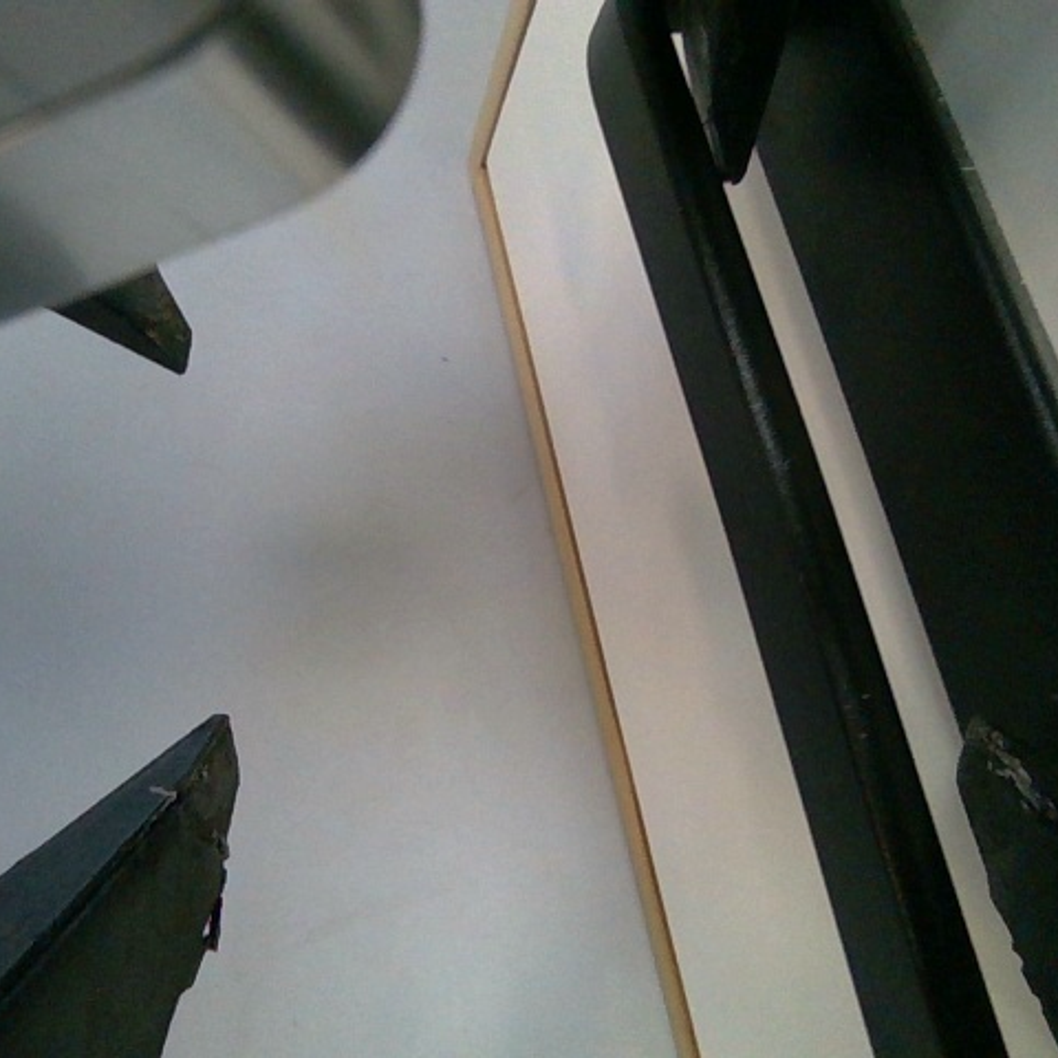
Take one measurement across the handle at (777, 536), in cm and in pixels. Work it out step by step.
True span ≈ 1.2 cm
Edges: (732, 551), (833, 519)
Span in pixels = sqrt((833 - 732)^2 + (551 - 519)^2) = 106 px
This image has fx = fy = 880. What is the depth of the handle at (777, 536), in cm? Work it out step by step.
Depth = focal length * true span / span in pixels = 880 * 1.2 / 106 = 10.0 cm
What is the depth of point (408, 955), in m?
0.222
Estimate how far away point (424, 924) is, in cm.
22.5
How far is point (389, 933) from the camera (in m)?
0.223
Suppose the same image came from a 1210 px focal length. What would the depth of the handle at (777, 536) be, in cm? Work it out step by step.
Depth = focal length * true span / span in pixels = 1210 * 1.2 / 106 = 13.7 cm
